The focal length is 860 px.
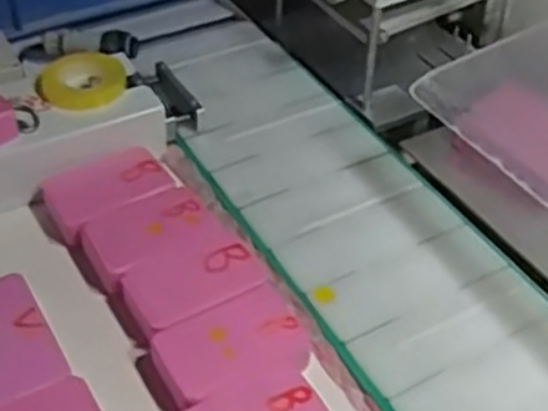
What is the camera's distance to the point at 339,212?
52.1 cm

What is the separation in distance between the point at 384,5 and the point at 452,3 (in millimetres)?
73

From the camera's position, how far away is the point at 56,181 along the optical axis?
0.516 meters

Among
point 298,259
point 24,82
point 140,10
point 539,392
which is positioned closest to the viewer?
point 539,392

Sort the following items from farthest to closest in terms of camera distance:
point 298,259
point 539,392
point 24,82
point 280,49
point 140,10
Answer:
1. point 140,10
2. point 280,49
3. point 24,82
4. point 298,259
5. point 539,392

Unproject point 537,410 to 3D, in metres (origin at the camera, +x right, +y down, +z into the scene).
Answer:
(0.127, 0.098, 0.427)

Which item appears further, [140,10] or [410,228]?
[140,10]

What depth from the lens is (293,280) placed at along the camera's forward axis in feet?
1.593

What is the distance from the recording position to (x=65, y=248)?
505 mm

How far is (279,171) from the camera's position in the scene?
0.545m

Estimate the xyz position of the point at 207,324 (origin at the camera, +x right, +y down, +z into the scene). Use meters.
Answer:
(-0.034, 0.059, 0.440)

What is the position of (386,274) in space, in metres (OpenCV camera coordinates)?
(0.063, 0.038, 0.485)

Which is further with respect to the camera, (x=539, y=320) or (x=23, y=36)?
(x=23, y=36)

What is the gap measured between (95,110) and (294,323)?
0.192 m

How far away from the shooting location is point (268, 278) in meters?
0.474

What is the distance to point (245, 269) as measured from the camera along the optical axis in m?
0.472

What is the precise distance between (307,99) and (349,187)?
0.096 meters

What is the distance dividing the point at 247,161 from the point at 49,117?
127 millimetres

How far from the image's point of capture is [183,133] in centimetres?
56.7

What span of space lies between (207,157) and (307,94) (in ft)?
0.314

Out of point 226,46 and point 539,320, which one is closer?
point 539,320

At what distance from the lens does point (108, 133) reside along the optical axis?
0.528 metres

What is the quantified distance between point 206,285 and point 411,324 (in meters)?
0.111
